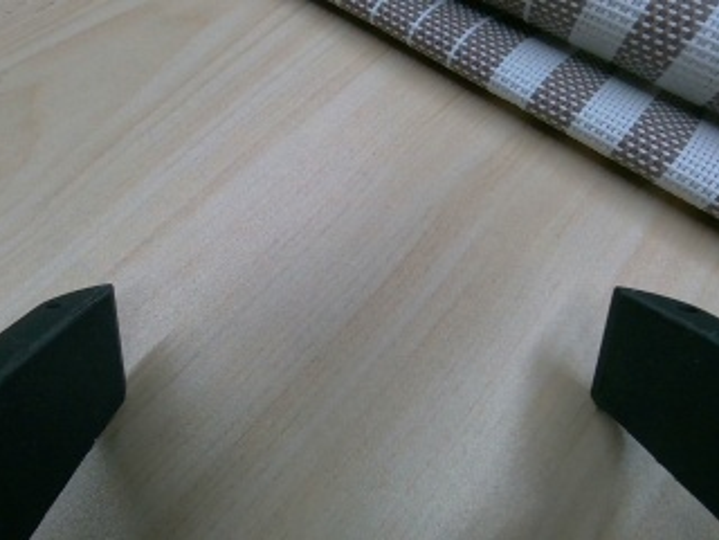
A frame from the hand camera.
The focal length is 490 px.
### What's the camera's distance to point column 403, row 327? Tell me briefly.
0.105 metres.

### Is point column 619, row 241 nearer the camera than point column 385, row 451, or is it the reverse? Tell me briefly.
It looks like point column 385, row 451 is nearer.

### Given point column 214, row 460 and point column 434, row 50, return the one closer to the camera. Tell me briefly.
Point column 214, row 460, by the look of it.

